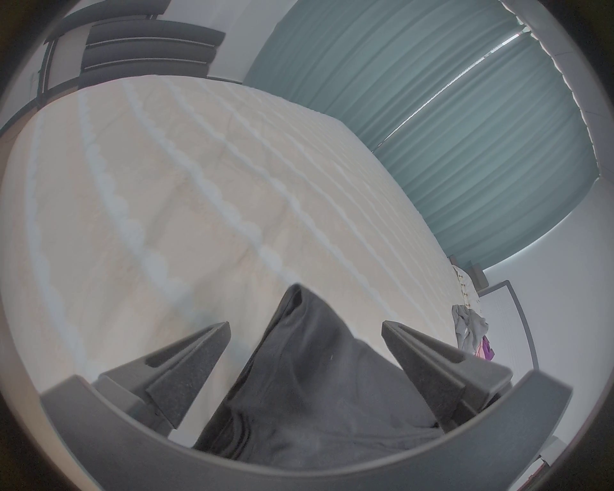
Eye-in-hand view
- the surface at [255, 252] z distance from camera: 0.14 m.
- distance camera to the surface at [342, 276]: 0.20 m.
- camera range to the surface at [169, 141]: 0.13 m.
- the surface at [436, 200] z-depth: 1.24 m.
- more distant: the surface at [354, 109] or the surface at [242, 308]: The surface at [354, 109].
